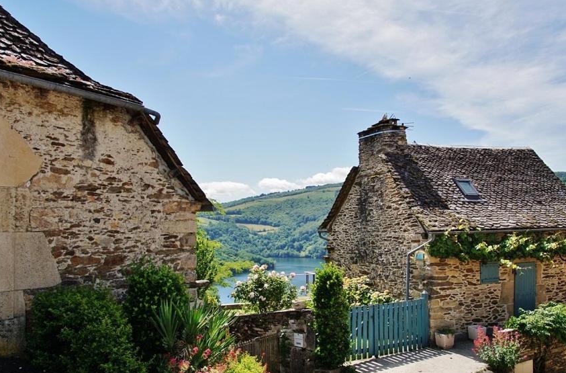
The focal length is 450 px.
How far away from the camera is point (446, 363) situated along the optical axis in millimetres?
9784

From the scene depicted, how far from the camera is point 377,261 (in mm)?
13564

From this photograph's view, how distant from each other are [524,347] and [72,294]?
962 centimetres

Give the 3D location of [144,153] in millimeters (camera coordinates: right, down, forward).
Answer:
(-2198, -524, 7181)

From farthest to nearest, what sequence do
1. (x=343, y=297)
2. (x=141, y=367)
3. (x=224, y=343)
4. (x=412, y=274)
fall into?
(x=412, y=274)
(x=343, y=297)
(x=224, y=343)
(x=141, y=367)

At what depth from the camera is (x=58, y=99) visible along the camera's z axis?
6260mm

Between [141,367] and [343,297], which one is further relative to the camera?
[343,297]

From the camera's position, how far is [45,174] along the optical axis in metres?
6.12

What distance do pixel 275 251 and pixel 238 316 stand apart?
171 feet

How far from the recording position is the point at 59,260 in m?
6.19

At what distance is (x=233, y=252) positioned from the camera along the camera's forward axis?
44.6m

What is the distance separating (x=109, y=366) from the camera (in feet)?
16.2

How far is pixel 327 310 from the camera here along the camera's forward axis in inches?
350

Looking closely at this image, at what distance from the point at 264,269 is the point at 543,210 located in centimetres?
946

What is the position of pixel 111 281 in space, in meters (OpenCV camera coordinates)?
(-2.53, 1.41, 6.71)

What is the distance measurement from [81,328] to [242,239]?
56315 mm

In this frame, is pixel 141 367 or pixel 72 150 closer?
pixel 141 367

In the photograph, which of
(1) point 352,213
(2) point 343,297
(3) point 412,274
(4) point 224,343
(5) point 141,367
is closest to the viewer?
(5) point 141,367

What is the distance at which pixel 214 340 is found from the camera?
6.10 m

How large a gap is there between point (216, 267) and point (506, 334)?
11489 millimetres

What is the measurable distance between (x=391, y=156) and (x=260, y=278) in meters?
6.28

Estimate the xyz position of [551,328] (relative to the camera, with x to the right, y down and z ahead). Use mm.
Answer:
(6314, 3346, 10378)

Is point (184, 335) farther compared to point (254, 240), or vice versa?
point (254, 240)
